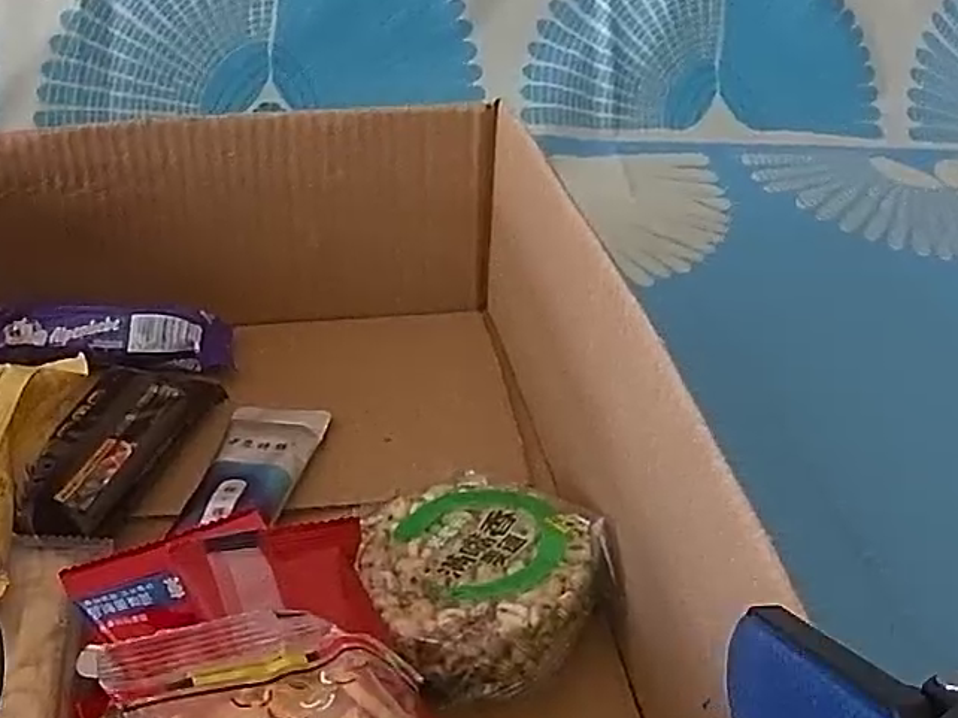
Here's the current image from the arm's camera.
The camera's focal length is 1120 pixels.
Q1. A card covers exactly one half of the image, left or right. Which half must it be if the dark bar is showing?
A1. right

Q2. Is the red packet located at (214, 585) lost if only the right half of the frame is kept?
A2. yes

Q3. Would pulling the round green-labelled rice cake toward the dark bar mean dragging it to the left in the image?
A3. yes

Q4. Suppose the round green-labelled rice cake is dragged straight away from the red packet located at (214, 585). Which way does it move in the camera's view, left or right?
A4. right

Q5. Suppose the picture is drawn on a screen starting at its bottom row. Which shows up first, the round green-labelled rice cake or the dark bar?
A5. the round green-labelled rice cake

